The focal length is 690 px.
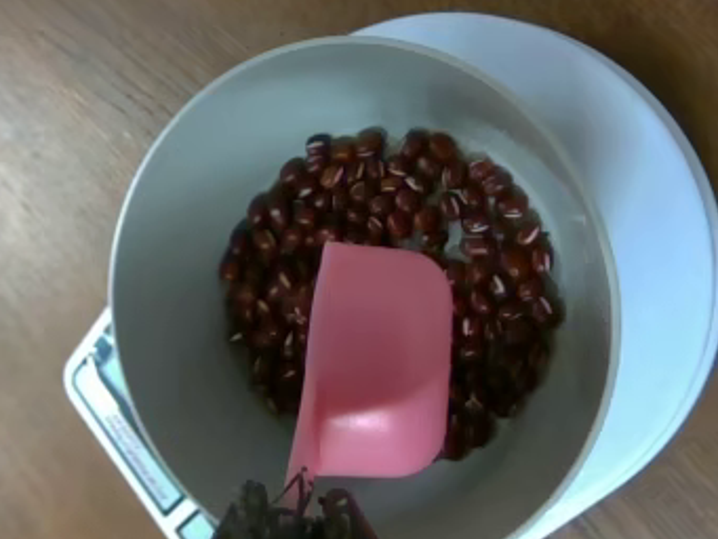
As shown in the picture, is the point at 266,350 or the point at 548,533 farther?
the point at 548,533

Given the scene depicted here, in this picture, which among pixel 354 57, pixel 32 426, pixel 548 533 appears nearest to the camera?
pixel 354 57

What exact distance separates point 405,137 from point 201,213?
0.059 meters

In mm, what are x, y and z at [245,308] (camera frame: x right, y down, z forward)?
(-33, 11, 196)

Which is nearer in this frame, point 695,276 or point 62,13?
point 695,276

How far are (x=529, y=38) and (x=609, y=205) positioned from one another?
0.047 metres

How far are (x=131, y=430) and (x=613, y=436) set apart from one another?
0.172 metres

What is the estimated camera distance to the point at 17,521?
1.005 feet

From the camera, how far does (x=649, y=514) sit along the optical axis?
8.29 inches

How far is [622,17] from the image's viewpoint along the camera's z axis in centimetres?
20.5

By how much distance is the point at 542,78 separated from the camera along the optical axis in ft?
0.576

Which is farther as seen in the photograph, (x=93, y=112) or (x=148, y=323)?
(x=93, y=112)

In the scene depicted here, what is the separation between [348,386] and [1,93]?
261 mm

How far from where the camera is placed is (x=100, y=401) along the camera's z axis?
0.862 feet

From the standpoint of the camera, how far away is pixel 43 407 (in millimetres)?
296

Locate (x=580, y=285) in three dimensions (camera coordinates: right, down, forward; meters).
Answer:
(0.051, 0.004, 0.162)

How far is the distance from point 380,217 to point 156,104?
4.97 inches

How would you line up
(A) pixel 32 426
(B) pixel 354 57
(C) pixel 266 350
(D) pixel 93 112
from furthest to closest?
(A) pixel 32 426, (D) pixel 93 112, (C) pixel 266 350, (B) pixel 354 57

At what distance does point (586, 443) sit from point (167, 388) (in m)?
0.104

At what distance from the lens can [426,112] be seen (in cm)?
17.5

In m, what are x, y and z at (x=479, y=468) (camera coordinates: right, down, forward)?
(0.030, 0.050, 0.175)

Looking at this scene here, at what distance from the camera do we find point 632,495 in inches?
8.35

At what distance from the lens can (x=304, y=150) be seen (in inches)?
7.59
